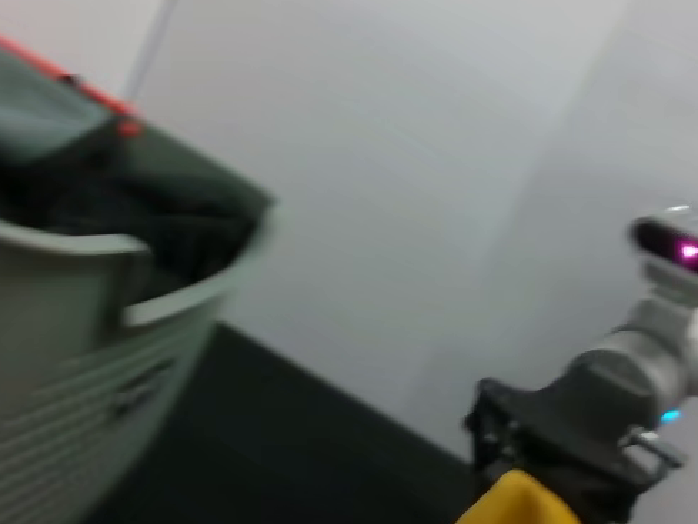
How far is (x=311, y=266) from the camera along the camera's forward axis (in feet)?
2.714

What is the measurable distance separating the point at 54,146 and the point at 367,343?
0.507 metres

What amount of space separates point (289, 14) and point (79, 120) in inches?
16.84

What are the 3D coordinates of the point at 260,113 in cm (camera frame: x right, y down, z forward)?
(-8.2, -13.7, 80.6)

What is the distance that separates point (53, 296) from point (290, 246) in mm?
536

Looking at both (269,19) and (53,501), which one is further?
(269,19)

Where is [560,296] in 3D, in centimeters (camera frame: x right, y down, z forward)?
(19.6, 3.2, 81.1)

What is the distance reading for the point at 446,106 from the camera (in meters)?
0.789

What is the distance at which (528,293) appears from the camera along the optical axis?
81.3 cm

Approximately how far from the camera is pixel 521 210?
0.798m

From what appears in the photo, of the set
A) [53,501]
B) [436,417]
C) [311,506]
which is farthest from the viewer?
[436,417]

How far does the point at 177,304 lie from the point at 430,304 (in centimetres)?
45.5

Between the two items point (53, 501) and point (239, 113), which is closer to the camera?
point (53, 501)

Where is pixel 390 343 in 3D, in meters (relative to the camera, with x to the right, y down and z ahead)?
(0.040, 0.079, 0.834)

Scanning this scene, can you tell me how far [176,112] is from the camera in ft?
2.653

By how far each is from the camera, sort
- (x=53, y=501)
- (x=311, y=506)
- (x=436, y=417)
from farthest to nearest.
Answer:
(x=436, y=417)
(x=311, y=506)
(x=53, y=501)

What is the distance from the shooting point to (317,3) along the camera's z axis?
30.86 inches

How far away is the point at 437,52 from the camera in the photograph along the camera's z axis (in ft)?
2.565

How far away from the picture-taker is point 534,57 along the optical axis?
0.774m

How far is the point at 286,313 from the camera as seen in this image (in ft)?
2.748

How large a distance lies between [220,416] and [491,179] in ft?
1.067

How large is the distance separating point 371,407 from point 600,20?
40.8 centimetres

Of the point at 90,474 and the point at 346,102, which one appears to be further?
the point at 346,102
